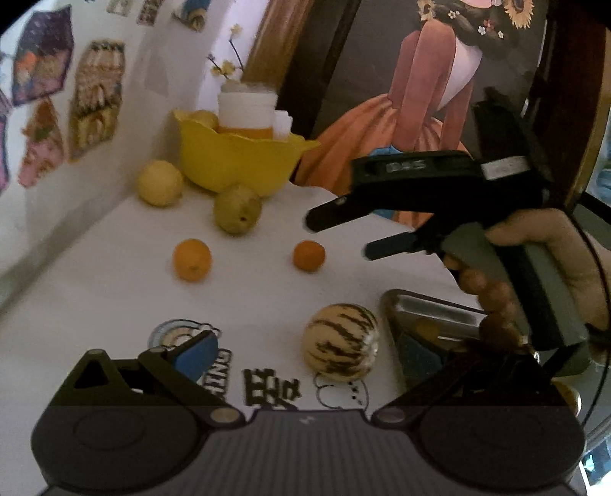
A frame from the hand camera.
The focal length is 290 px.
camera depth of the striped cream melon at pixel (340, 342) (cm): 16.1
camera depth of the metal tray at pixel (427, 309) (cm): 29.5
camera depth of the point at (112, 244) (cm): 21.8
camera depth of the point at (444, 390) (cm): 6.7
camera depth of the point at (220, 241) (cm): 28.6
camera depth of the point at (181, 149) (cm): 34.6
the metal tray at pixel (427, 309) to the striped cream melon at pixel (340, 342) straight line (cm): 17.5
camera range to the point at (286, 369) (cm): 18.3
